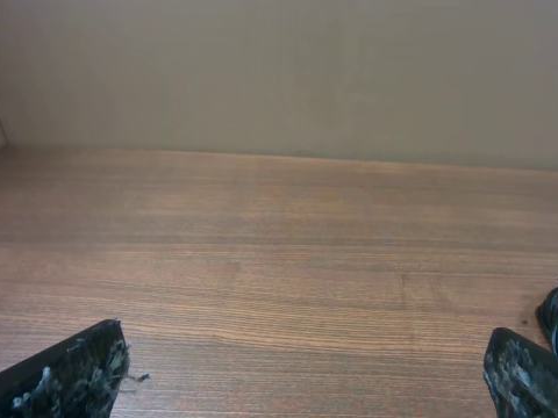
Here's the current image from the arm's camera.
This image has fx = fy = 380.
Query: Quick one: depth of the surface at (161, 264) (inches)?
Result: 15.4in
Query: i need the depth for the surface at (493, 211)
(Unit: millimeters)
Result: 471mm
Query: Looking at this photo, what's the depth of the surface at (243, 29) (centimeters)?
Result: 54.8cm
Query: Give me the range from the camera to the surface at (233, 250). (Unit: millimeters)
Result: 411mm
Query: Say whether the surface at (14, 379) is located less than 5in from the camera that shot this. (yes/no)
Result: Yes
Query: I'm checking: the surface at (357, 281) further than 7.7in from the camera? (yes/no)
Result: Yes
